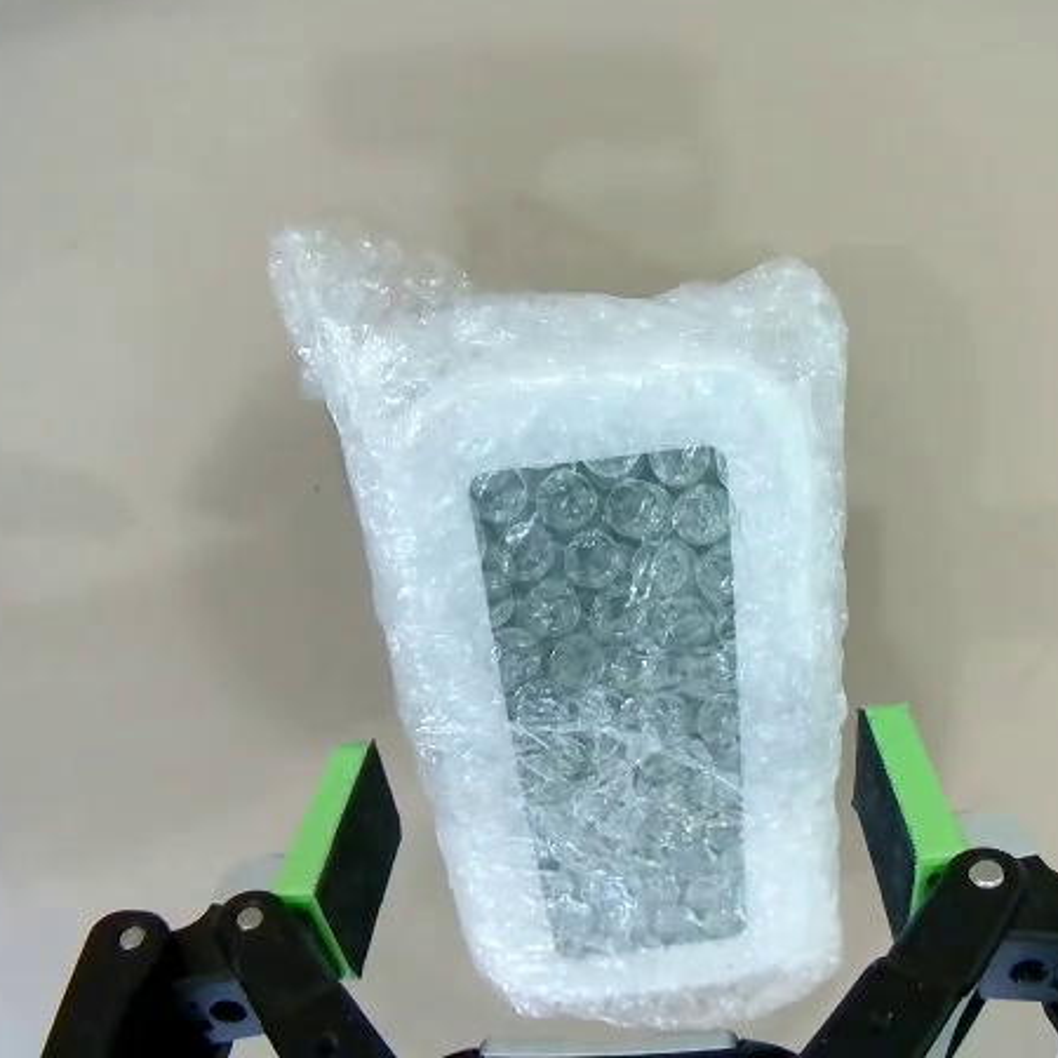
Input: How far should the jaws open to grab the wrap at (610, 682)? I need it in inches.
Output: 3.1
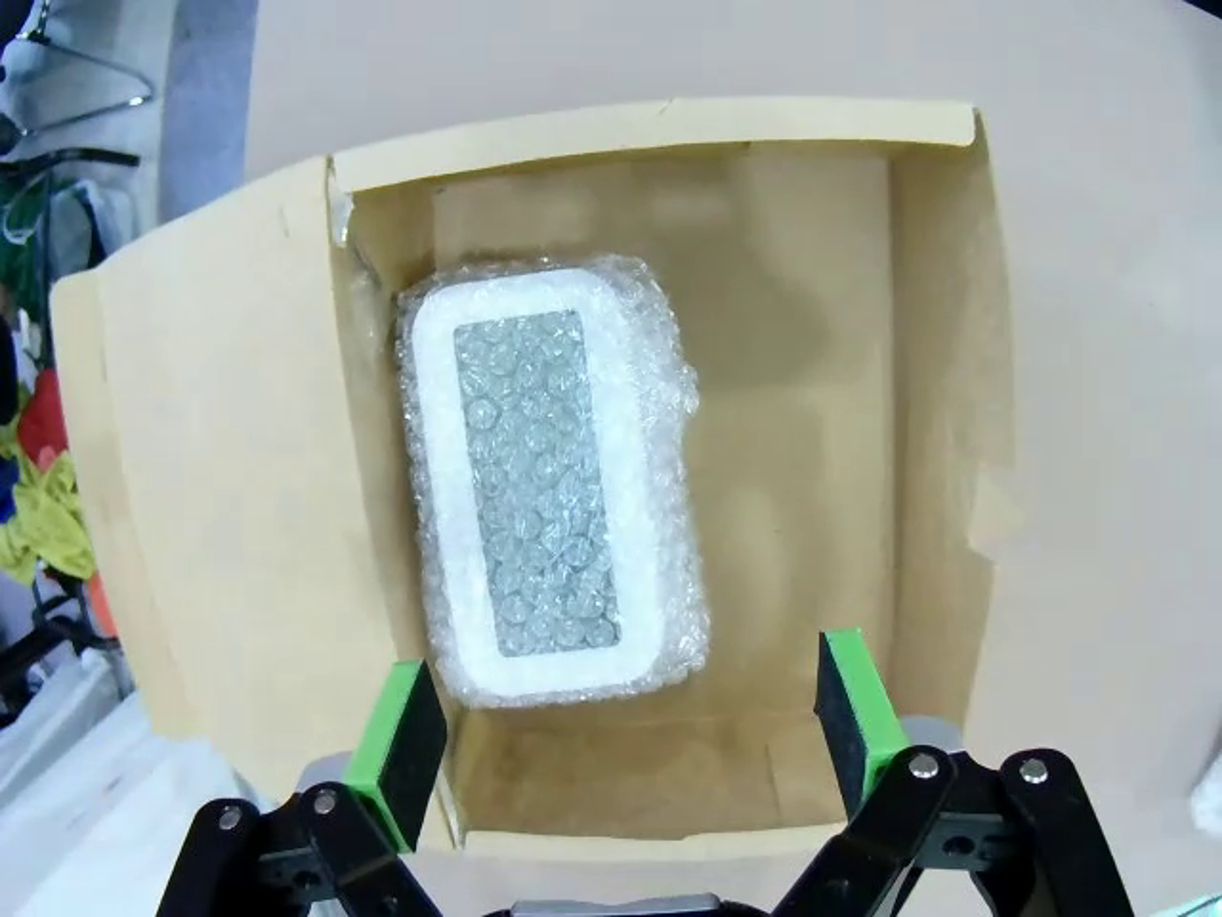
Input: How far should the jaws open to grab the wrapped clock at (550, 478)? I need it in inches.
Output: 3.3
